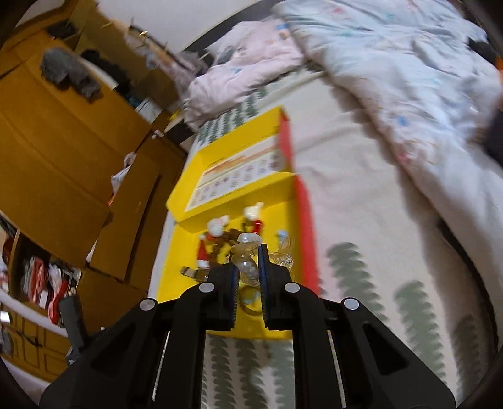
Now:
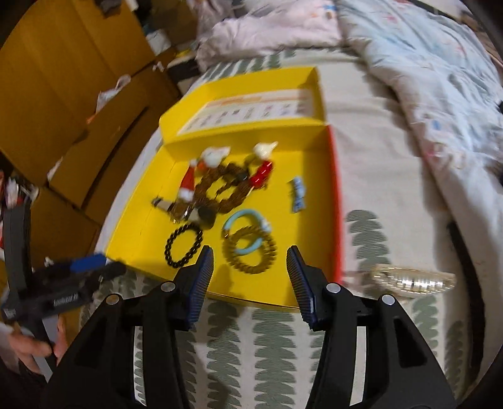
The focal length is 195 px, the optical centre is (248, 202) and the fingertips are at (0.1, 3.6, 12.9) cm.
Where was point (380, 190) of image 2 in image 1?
[359, 215]
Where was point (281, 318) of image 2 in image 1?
[288, 355]
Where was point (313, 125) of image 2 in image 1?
[283, 179]
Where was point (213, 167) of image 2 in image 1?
[219, 236]
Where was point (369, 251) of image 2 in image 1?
[351, 280]
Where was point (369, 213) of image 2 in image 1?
[347, 243]
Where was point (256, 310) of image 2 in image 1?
[269, 351]
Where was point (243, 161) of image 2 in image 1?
[240, 223]
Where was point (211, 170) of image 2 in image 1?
[217, 239]
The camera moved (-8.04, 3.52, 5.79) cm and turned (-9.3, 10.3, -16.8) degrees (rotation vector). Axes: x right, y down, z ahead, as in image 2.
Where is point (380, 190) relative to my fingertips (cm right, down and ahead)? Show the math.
Same point in image 1: (359, 215)
Lens distortion: too large to triangulate
Depth ≈ 23.8 cm
Right of the camera ≈ 19.3 cm
Down from the camera ≈ -1.8 cm
Offset = (right, down, depth) − fingertips = (19.3, -1.8, 23.8) − (0.1, 3.6, 12.9) = (19.2, -5.4, 10.9) cm
Between the fingers? no
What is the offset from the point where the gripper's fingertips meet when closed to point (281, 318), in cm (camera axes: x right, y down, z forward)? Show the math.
Same point in image 1: (288, 355)
Lens distortion: too large to triangulate
Depth ≈ 18.4 cm
Right of the camera ≈ 3.7 cm
Down from the camera ≈ 12.7 cm
Offset = (right, down, depth) − fingertips = (3.7, 12.7, 18.4) − (0.1, 3.6, 12.9) = (3.6, 9.1, 5.5) cm
Between the fingers? no
